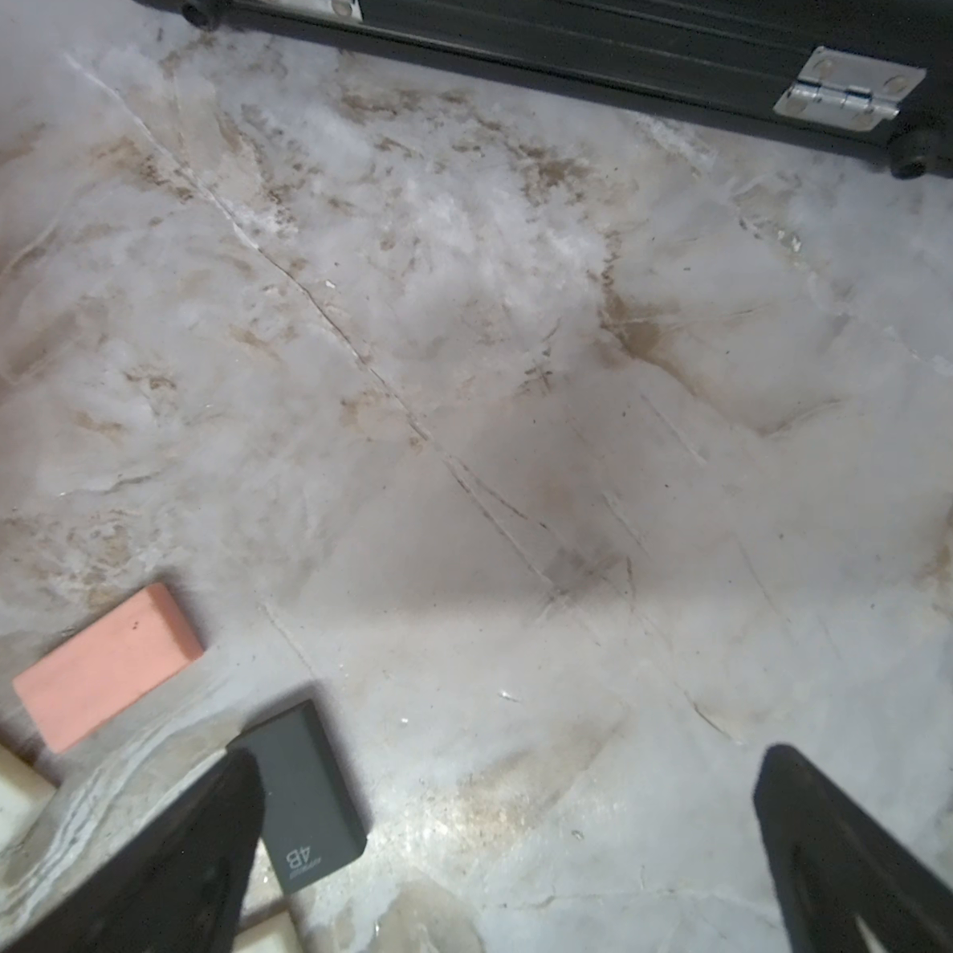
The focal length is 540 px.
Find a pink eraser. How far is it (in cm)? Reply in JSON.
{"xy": [136, 646], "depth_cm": 15.8}
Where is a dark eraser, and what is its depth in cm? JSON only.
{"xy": [312, 827], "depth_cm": 15.7}
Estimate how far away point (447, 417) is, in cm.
17.8
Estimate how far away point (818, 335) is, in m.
0.187
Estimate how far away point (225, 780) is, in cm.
8.5
